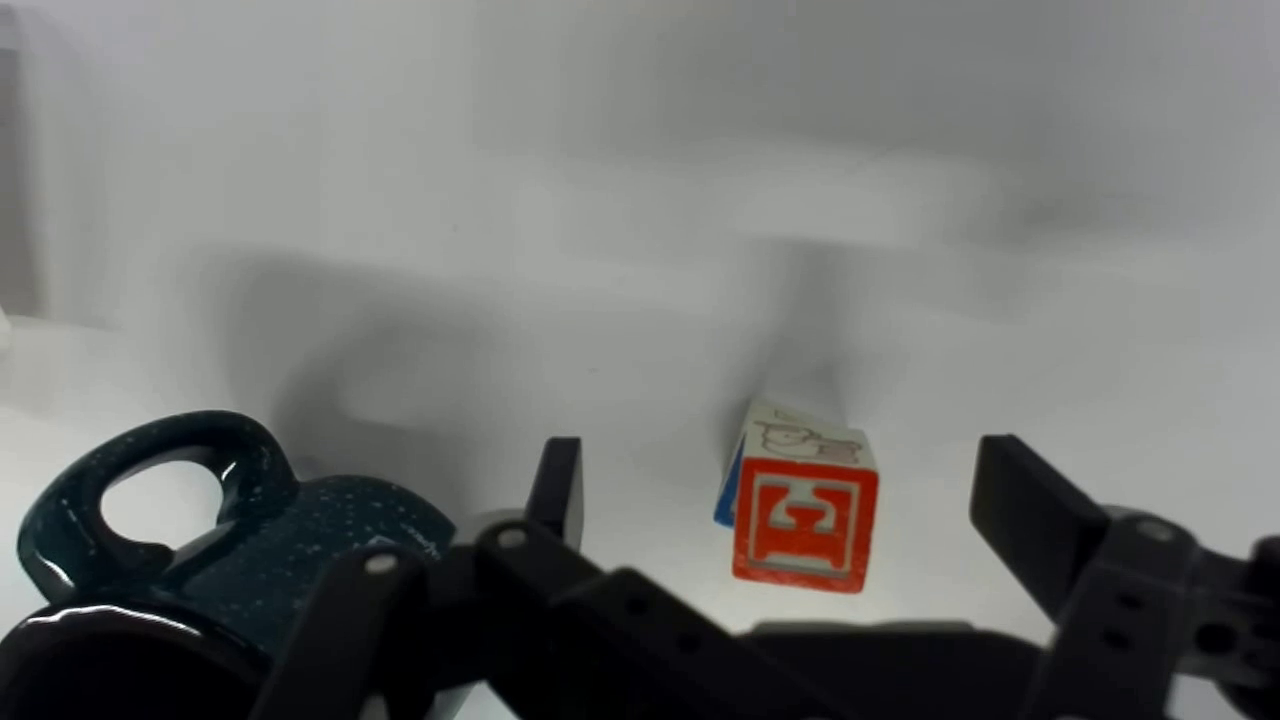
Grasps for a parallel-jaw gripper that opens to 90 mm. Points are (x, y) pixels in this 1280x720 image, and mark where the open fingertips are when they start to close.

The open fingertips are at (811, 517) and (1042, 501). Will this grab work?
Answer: No

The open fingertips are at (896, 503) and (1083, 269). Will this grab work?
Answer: No

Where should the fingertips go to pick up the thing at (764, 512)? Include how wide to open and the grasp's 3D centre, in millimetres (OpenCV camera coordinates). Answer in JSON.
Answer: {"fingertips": [[702, 463], [906, 487]], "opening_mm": 52, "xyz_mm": [41, 29, 191]}

